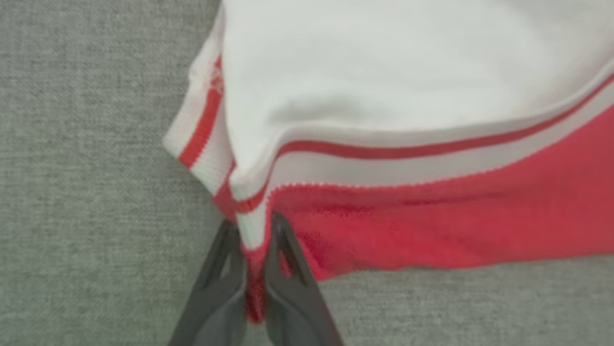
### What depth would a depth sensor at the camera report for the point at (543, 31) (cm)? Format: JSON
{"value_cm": 13.5}

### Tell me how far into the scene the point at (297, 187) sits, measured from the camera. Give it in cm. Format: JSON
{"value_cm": 10.5}

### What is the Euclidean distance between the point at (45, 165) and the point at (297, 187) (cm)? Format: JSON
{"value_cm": 6.2}

